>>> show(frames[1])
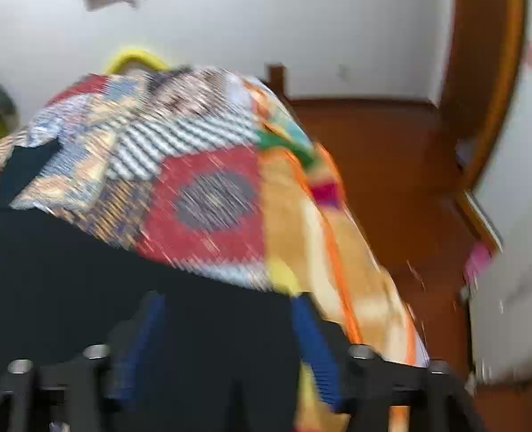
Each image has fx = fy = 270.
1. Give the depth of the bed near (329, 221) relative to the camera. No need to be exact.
Close to 36 cm.
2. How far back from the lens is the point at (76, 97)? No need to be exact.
The point at (76, 97) sits about 61 cm away.
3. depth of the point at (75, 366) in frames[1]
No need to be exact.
The point at (75, 366) in frames[1] sits about 6 cm away.
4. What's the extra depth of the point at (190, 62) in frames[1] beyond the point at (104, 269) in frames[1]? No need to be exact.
That's about 106 cm.
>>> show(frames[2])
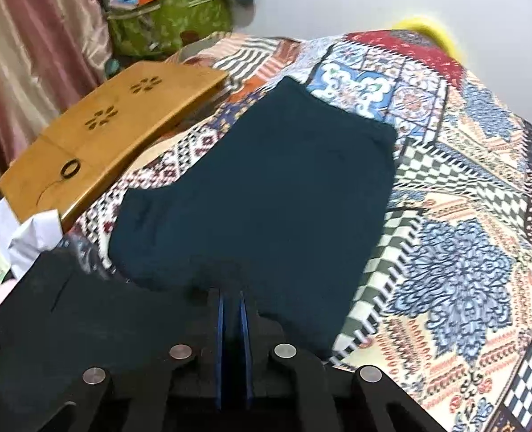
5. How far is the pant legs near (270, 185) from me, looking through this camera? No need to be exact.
Depth: 28 cm.
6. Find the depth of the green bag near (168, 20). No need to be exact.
It's 93 cm away.
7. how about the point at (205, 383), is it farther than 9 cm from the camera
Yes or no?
No
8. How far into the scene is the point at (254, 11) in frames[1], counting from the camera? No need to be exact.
It's roughly 117 cm from the lens.
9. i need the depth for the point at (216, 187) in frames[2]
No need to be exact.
It's about 28 cm away.
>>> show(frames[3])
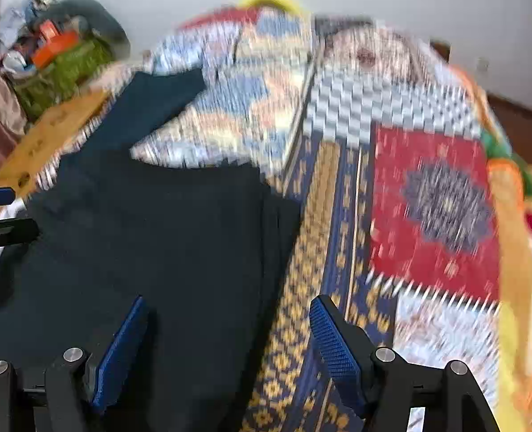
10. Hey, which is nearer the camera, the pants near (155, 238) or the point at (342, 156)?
I'd say the pants near (155, 238).
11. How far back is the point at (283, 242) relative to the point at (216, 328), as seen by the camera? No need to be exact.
It's 6 cm deeper.
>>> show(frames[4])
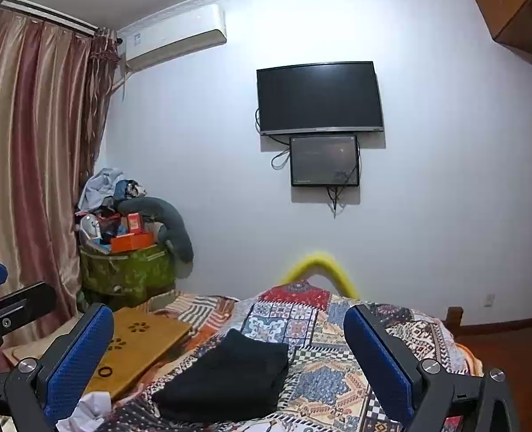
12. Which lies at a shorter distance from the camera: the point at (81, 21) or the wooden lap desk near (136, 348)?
The wooden lap desk near (136, 348).
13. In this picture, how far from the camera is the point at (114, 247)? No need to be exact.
That's 142 cm.
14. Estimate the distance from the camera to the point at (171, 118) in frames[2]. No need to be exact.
It's roughly 45 cm from the lens.
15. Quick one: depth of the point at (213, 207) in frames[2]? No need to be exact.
26 cm.
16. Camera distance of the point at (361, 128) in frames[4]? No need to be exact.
I'd say 141 cm.
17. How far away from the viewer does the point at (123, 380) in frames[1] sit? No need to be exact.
6 cm.
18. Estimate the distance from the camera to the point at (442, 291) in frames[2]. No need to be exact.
It's 16 cm away.
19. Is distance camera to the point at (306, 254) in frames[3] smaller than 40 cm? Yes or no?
Yes
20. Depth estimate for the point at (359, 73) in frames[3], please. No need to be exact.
Its depth is about 37 cm.
